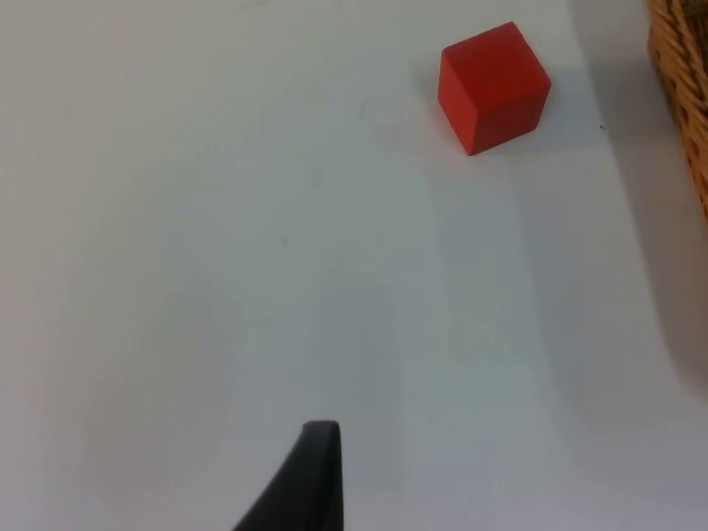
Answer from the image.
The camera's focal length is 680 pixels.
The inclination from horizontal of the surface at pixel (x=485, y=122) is 89°.
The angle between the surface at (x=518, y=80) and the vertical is 89°.
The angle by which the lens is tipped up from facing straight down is 23°.
